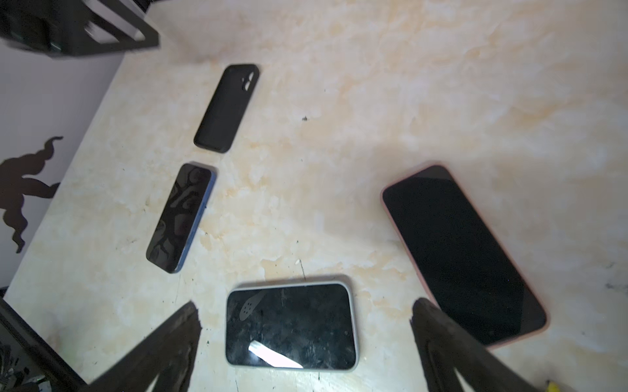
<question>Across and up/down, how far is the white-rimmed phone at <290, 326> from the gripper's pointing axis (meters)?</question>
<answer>Aligning the claw with the white-rimmed phone at <290, 326> in the gripper's own frame takes 0.013 m left and 0.139 m down.</answer>
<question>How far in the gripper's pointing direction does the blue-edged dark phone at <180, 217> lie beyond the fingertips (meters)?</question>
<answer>Roughly 0.212 m ahead of the tips.</answer>
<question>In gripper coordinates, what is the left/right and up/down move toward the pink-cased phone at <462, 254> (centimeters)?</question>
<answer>In the end effector's frame, pointing the fingers straight at the pink-cased phone at <462, 254> calls for a shift of 14.4 cm right and 5.3 cm down.</answer>
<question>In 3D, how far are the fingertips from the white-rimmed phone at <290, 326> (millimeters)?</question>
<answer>Around 163 mm to the white-rimmed phone at <290, 326>.</answer>
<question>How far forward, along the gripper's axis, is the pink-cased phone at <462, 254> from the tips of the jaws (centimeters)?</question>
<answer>Something like 8.8 cm.</answer>
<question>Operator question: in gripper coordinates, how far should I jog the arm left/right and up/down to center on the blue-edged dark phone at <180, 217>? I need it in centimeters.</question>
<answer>Aligning the claw with the blue-edged dark phone at <180, 217> in the gripper frame takes 18.1 cm left and 9.8 cm down.</answer>
